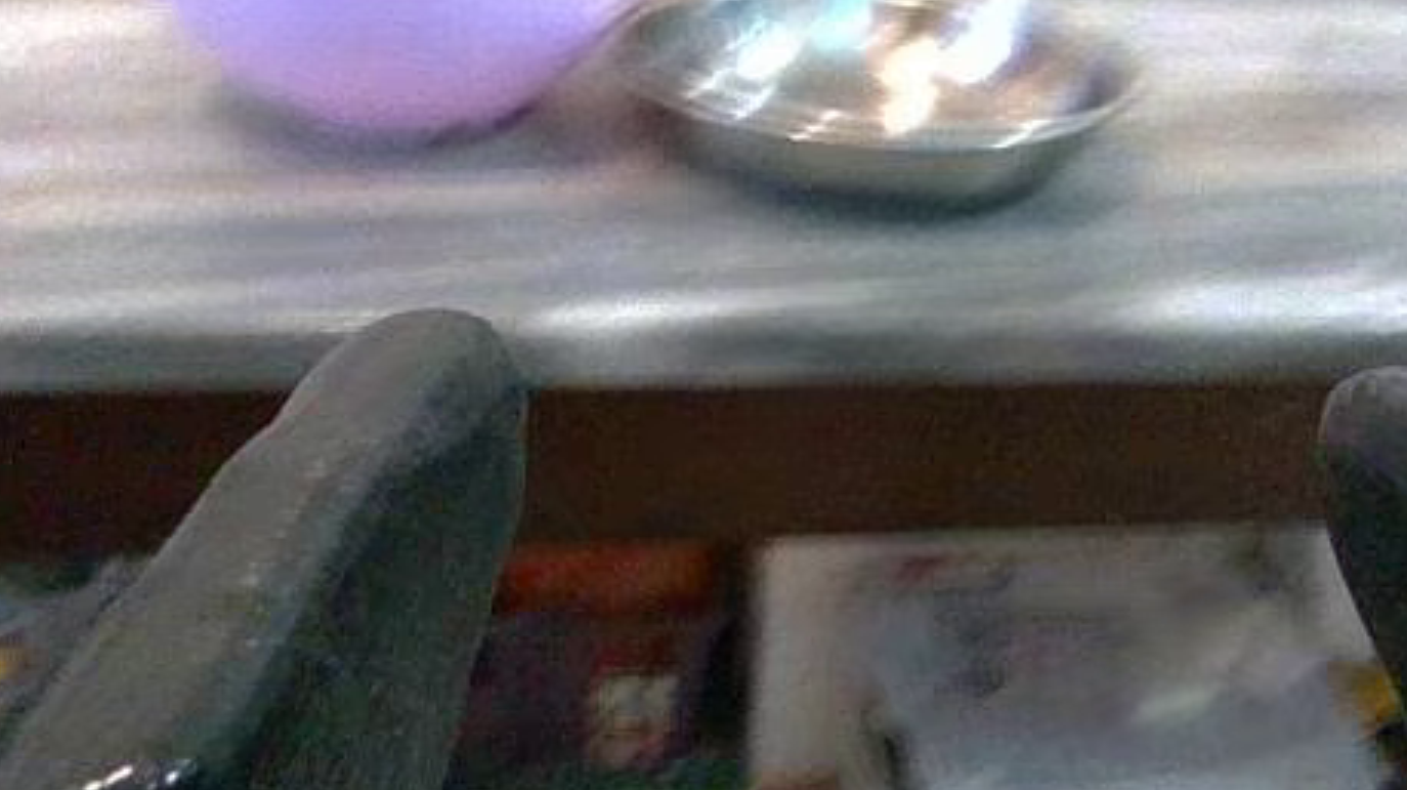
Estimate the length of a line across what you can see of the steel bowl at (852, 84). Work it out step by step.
Real size ≈ 14.7 cm
Edge pixels: (611, 66), (1119, 105)
Size in the image = √((1119 - 611)² + (105 - 66)²) = 509 px
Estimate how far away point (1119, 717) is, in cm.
80.3
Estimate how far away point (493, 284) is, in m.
0.299
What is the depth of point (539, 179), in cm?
35.2
